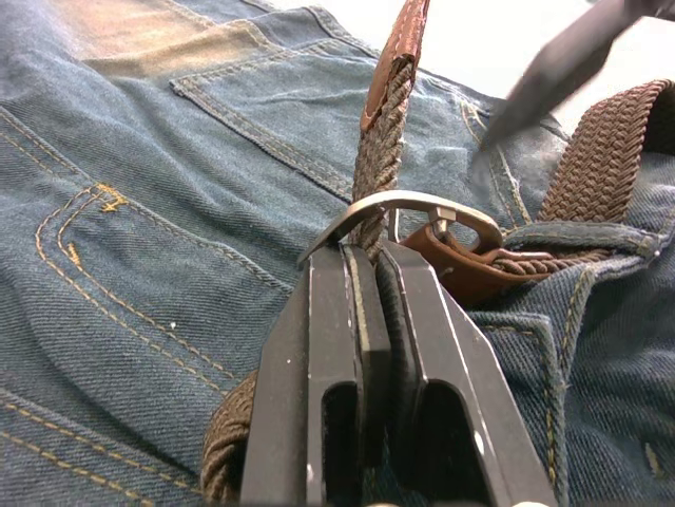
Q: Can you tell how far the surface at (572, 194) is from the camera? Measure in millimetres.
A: Roughly 155 mm.
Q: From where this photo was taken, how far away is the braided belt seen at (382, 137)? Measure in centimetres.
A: Close to 10.3 cm.
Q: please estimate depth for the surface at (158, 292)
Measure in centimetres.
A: Around 13.6 cm.
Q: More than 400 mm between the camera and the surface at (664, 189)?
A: No
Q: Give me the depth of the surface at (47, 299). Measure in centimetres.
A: It's 12.8 cm away.
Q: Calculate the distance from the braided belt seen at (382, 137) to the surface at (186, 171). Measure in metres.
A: Somewhere around 0.114 m.
